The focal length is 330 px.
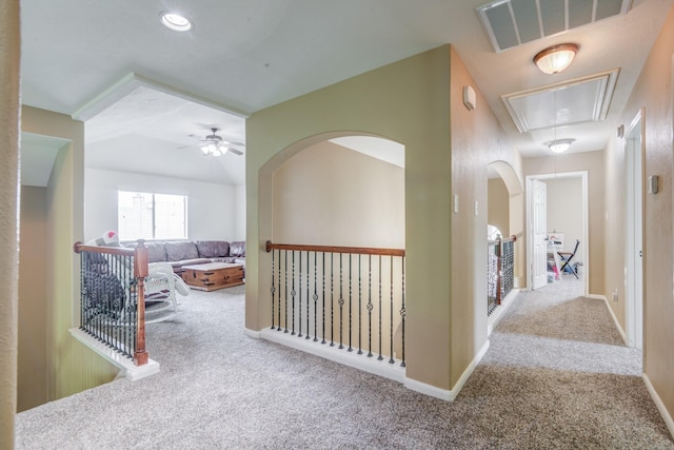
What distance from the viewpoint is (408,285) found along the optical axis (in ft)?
7.78

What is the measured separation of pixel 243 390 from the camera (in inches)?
91.0

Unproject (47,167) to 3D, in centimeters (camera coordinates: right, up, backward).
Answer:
(-335, 67, -378)

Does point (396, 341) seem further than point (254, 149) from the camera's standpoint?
Yes

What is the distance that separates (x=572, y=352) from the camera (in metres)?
3.01

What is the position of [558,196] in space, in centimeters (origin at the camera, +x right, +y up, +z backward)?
(604, 77, -890)

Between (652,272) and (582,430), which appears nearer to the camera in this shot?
(582,430)

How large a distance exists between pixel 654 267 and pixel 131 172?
329 inches

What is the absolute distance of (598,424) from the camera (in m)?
1.95

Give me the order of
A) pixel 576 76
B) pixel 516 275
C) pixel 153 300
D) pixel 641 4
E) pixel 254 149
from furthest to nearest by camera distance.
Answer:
1. pixel 516 275
2. pixel 153 300
3. pixel 254 149
4. pixel 576 76
5. pixel 641 4

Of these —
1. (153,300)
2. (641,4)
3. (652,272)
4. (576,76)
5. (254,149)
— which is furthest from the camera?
(153,300)

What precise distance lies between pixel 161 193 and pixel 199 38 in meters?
6.46

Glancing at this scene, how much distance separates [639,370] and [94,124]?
5.93 metres

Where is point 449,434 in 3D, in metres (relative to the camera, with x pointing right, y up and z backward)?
(0.63, -1.18, -1.84)

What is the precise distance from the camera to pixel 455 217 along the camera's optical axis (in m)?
2.28

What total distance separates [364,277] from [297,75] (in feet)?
11.0

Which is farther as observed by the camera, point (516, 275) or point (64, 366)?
point (516, 275)

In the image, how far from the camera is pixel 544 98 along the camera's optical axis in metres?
3.08

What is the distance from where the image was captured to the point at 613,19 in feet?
6.41

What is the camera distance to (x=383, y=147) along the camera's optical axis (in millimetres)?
5188

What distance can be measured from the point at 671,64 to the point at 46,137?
5.14m

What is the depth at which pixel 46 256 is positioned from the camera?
384 centimetres

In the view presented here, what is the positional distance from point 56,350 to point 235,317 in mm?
1905
